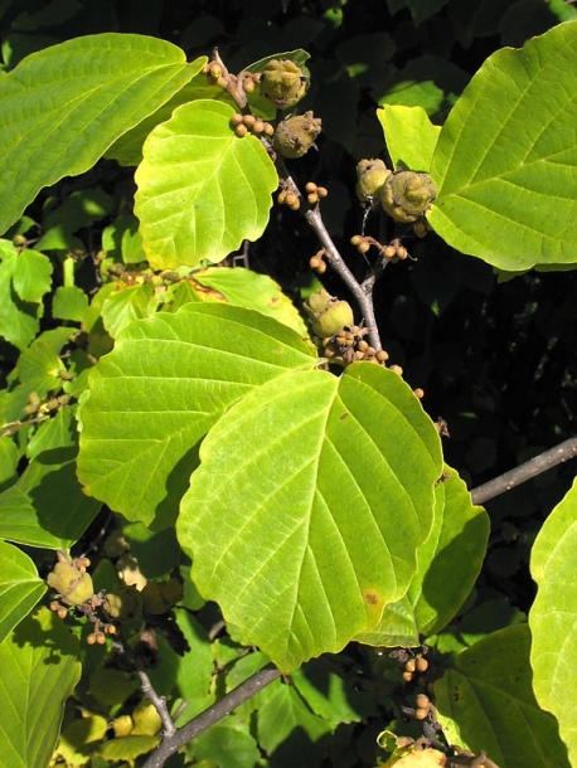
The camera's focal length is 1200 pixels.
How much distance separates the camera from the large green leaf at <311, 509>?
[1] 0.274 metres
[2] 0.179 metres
[1]
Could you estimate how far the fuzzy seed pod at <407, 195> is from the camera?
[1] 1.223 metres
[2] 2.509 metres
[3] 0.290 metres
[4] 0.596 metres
[3]
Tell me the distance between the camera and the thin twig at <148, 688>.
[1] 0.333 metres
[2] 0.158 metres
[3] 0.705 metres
[1]
